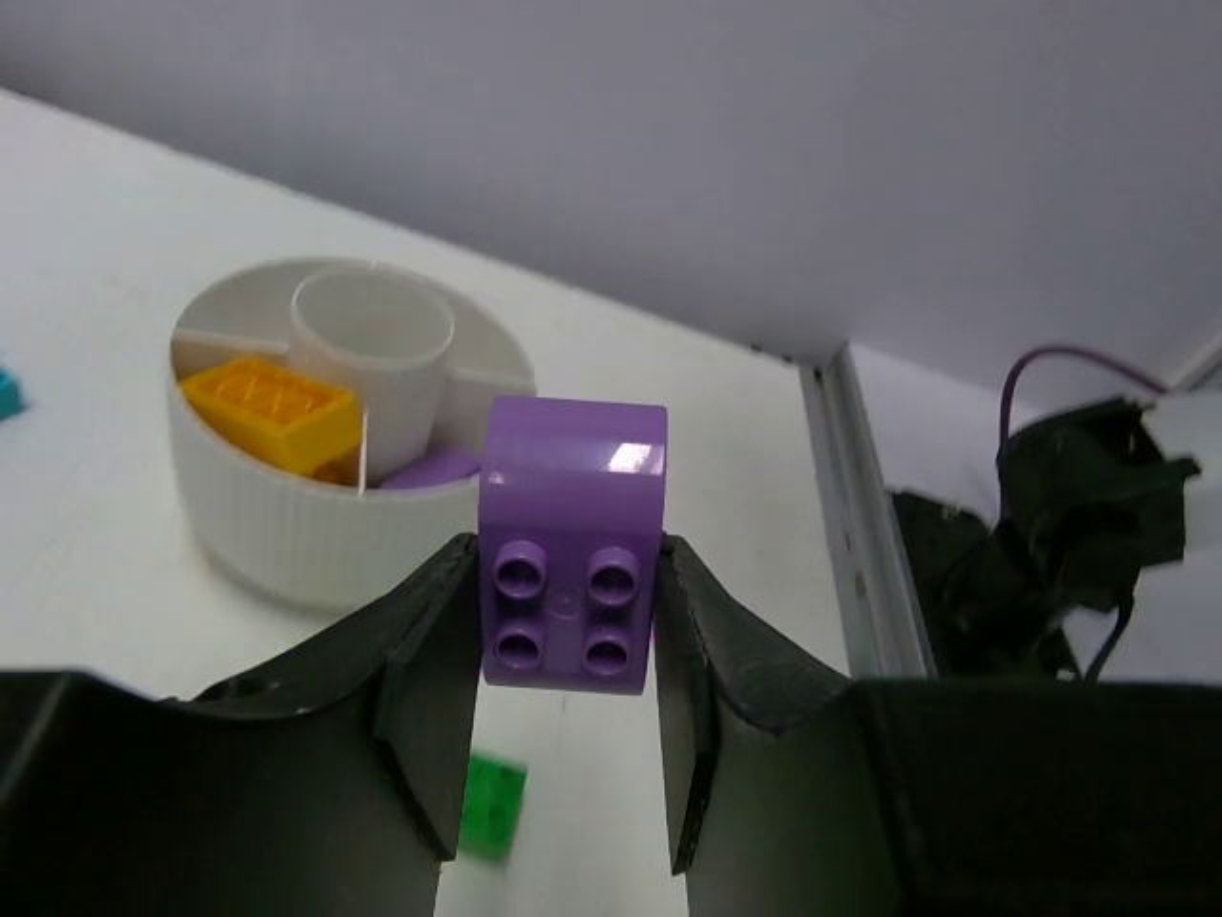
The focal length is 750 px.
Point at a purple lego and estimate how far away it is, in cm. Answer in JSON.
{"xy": [575, 469], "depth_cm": 13.1}
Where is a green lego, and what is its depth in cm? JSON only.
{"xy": [493, 782], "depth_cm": 28.4}
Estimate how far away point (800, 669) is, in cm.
8.1
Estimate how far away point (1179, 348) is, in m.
0.646
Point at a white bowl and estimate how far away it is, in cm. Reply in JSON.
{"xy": [319, 545], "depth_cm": 28.0}
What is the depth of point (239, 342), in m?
0.294
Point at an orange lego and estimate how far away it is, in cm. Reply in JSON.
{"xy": [294, 421], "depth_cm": 26.2}
